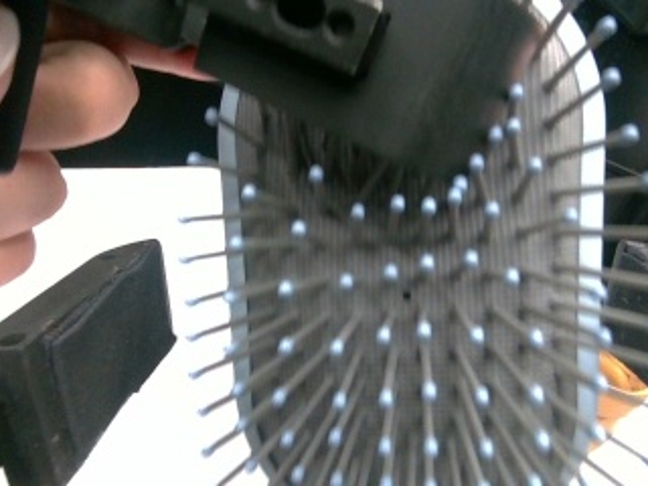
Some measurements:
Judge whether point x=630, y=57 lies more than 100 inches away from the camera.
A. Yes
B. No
B
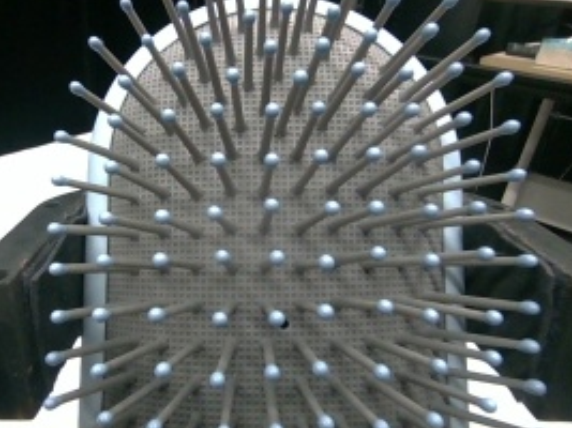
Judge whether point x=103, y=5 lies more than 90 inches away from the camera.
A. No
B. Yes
A
